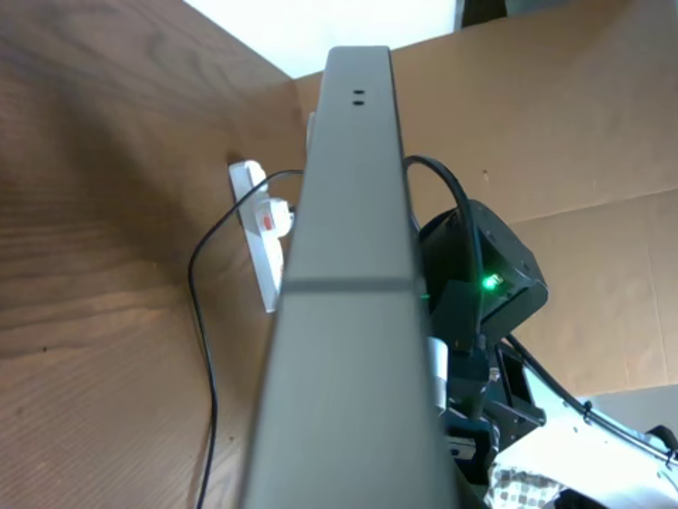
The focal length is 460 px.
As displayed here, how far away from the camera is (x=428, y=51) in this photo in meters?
0.92

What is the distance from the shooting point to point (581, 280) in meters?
0.94

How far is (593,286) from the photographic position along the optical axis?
931mm

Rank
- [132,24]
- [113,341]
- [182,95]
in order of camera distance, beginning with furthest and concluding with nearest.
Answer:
[182,95], [132,24], [113,341]

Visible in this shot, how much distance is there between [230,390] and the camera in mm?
512

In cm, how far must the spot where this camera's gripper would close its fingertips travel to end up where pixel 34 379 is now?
28.2

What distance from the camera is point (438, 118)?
0.94 metres

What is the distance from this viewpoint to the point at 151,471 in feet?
1.23

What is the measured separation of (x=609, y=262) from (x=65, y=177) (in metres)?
0.95

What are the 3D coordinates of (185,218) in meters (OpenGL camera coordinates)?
(-0.160, 0.038, -0.498)

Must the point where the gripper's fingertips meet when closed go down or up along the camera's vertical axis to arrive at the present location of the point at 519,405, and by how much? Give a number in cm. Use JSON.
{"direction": "down", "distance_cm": 6.2}

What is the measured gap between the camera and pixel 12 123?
319 millimetres

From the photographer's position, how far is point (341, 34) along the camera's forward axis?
834 mm

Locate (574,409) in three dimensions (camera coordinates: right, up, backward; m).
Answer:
(0.171, -0.113, -0.318)

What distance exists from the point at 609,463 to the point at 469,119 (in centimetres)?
75.4

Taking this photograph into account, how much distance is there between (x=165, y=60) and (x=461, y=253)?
1.454ft

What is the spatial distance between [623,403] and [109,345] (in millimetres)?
3860

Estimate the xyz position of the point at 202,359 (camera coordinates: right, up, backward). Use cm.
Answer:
(-13.6, -10.6, -47.4)

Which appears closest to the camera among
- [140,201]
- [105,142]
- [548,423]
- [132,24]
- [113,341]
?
[548,423]

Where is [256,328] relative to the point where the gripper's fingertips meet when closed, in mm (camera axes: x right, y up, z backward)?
(-112, -62, -508)

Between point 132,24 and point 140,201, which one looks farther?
point 132,24

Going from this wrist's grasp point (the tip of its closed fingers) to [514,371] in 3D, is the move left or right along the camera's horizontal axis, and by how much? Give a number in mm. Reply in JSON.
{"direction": "right", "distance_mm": 116}

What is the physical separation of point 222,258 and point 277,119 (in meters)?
0.40

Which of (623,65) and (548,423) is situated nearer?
(548,423)

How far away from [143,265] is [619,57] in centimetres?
91.4

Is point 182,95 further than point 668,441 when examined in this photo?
Yes

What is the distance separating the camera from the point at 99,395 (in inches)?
13.44
